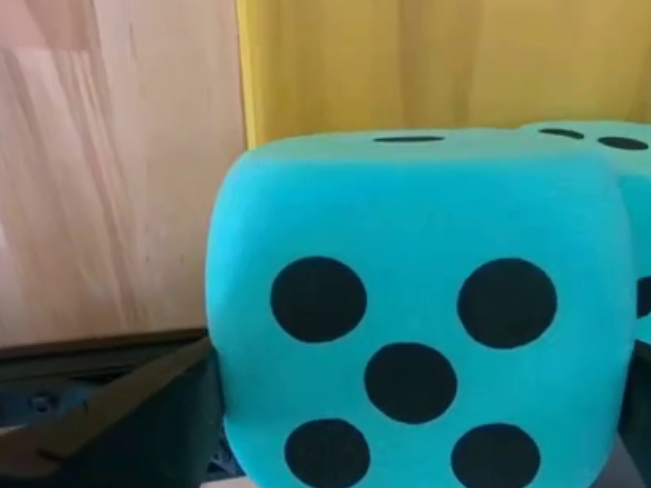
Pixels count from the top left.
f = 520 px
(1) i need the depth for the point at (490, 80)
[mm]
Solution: Approximately 204 millimeters.
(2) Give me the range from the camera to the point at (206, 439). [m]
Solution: Approximately 0.094 meters.
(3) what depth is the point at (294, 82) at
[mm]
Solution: Approximately 191 millimeters.
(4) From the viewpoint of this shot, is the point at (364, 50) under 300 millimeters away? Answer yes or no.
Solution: Yes.
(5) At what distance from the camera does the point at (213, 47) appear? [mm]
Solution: Approximately 183 millimeters.
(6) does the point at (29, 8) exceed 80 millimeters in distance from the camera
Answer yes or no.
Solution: Yes.
